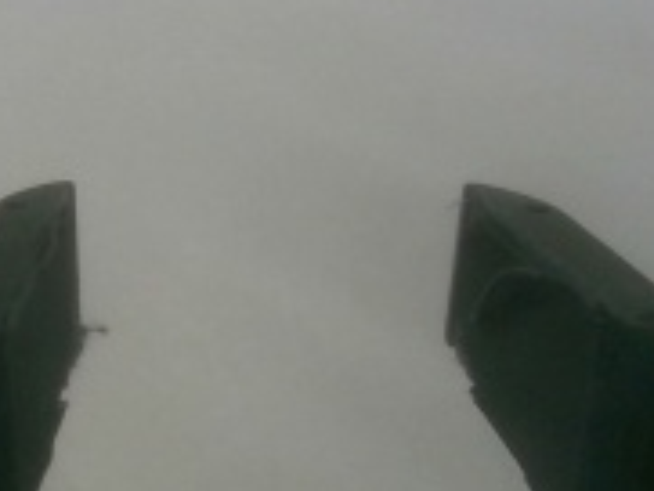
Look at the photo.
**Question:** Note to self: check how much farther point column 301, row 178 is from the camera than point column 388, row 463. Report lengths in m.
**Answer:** 0.037 m

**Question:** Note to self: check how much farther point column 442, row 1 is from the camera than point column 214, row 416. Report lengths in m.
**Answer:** 0.047 m

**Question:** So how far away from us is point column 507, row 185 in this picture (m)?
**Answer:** 0.244 m

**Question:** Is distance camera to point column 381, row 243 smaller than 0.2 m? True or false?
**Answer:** False

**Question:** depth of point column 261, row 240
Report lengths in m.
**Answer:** 0.248 m

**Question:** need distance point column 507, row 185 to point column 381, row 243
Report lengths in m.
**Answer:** 0.041 m

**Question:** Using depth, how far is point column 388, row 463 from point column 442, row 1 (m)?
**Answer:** 0.154 m

